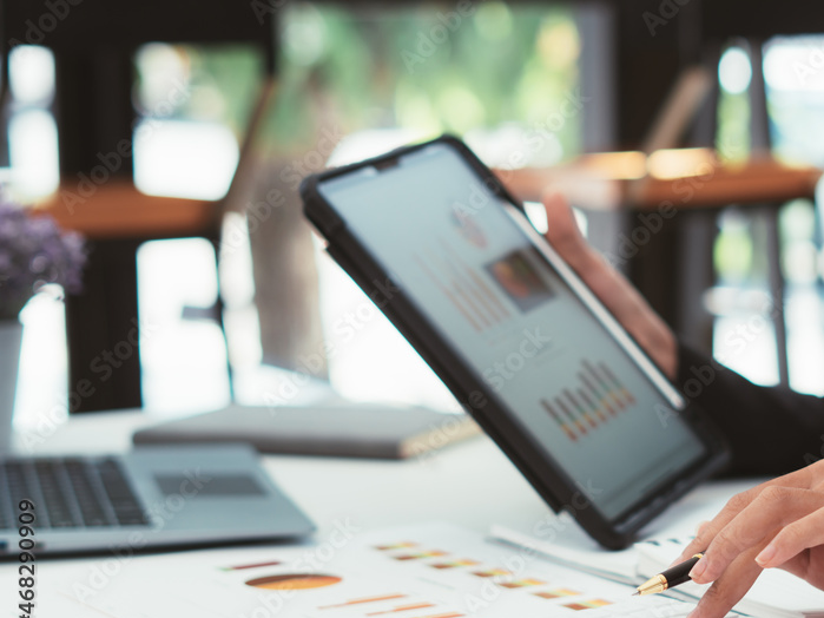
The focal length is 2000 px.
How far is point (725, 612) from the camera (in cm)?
84.3
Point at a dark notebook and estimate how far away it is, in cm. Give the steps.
Pixel: (321, 428)
Edges: (139, 431), (479, 431)
Size in pixels = 479 − 139 = 340 px
Physical size ≈ 23.6 cm
Depth = focal length × physical size ÷ size in pixels = 2000 × 23.6 ÷ 340 = 138.8 cm
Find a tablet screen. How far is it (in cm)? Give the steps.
Pixel: (520, 326)
Edges: (375, 170), (665, 481)
Size in pixels = √((665 − 375)² + (481 − 170)²) = 425 px
Physical size ≈ 23.1 cm
Depth = focal length × physical size ÷ size in pixels = 2000 × 23.1 ÷ 425 = 108.7 cm
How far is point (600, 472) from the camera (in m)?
1.068
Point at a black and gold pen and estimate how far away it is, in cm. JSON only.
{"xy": [686, 565], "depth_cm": 84.4}
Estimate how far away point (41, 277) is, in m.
1.290
